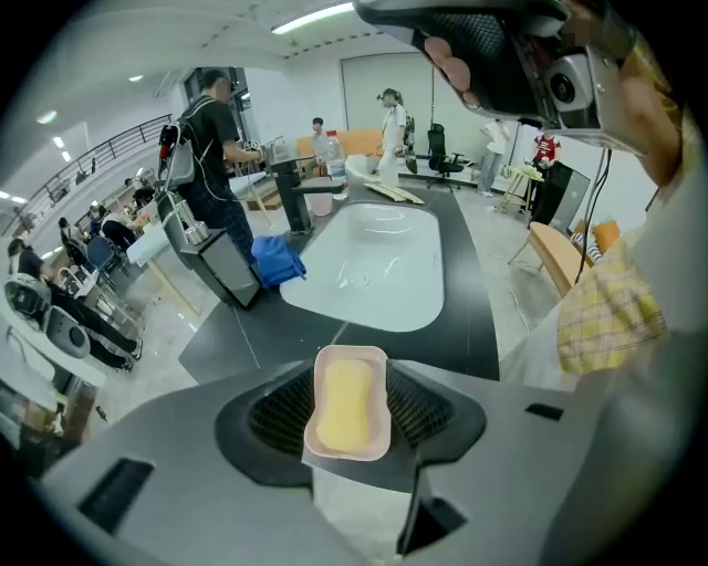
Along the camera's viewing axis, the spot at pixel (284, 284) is 30.1 centimetres out.
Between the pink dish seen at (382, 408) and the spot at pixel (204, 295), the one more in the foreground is the pink dish seen at (382, 408).
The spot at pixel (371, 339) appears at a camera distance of 21.7 centimetres.
